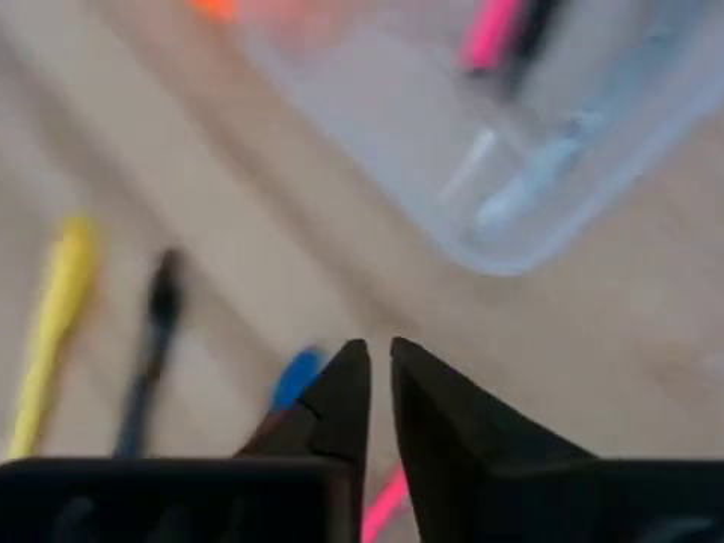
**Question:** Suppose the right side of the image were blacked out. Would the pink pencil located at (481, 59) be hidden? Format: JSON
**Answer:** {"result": "yes"}

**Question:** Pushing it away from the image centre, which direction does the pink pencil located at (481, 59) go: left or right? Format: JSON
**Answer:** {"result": "right"}

